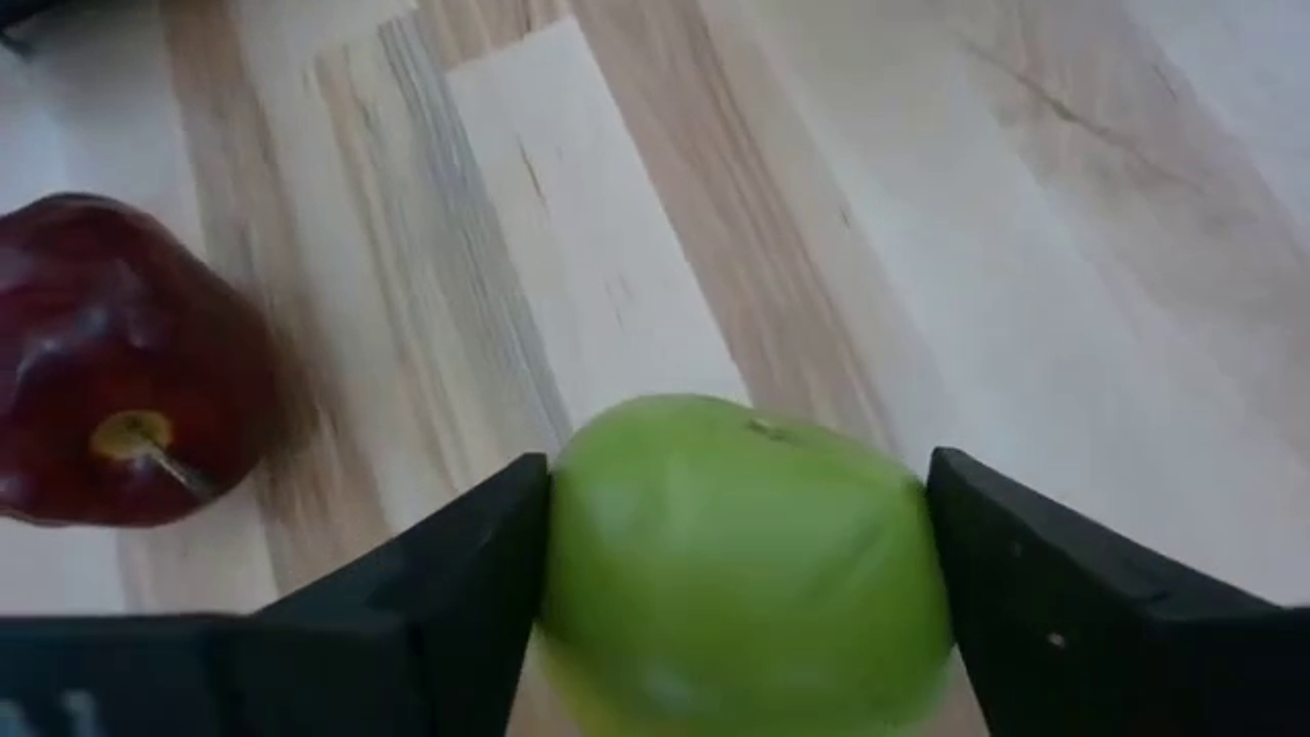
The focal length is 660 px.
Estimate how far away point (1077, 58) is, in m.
0.142
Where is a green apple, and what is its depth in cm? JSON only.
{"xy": [741, 564], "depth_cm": 8.2}
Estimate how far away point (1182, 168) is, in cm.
13.5
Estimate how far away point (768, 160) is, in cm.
14.6
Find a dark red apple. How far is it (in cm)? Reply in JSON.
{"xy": [113, 359], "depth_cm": 12.8}
